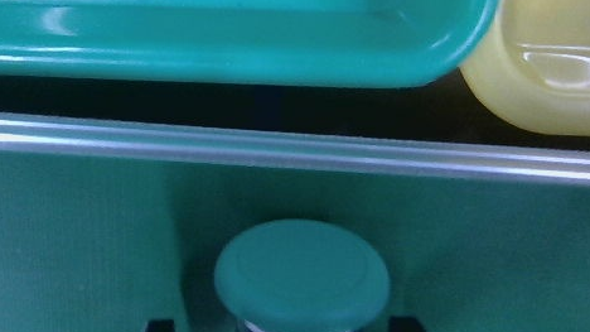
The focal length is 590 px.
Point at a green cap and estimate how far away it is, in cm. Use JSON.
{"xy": [303, 279], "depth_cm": 13.7}
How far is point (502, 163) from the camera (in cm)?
14.8
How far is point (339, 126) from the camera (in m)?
0.204
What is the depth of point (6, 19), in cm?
19.1
